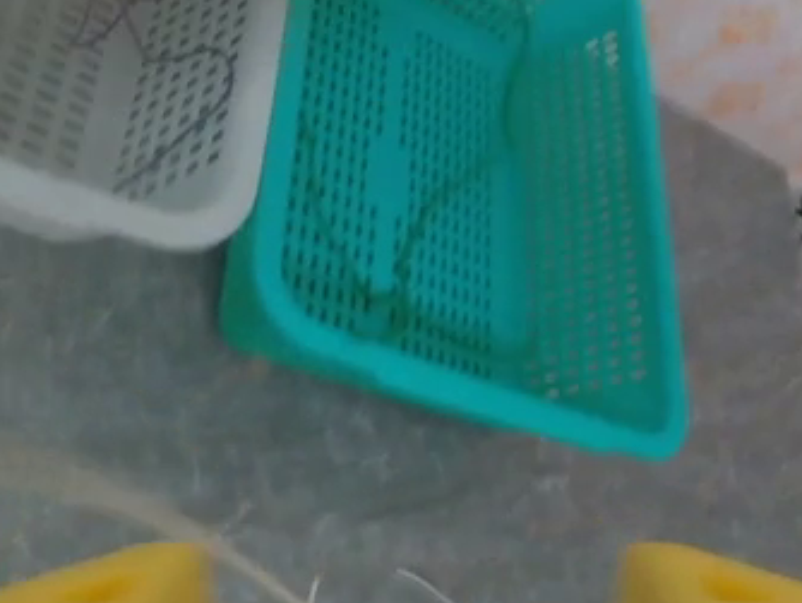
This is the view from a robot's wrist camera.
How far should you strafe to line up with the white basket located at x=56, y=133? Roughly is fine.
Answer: Around 0.17 m left.
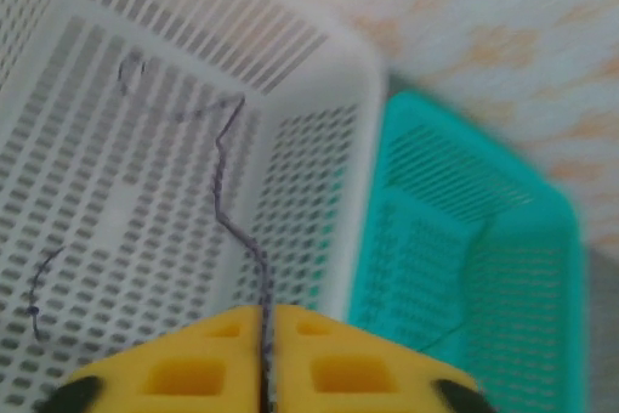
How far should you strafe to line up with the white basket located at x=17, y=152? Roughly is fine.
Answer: Around 0.16 m left.
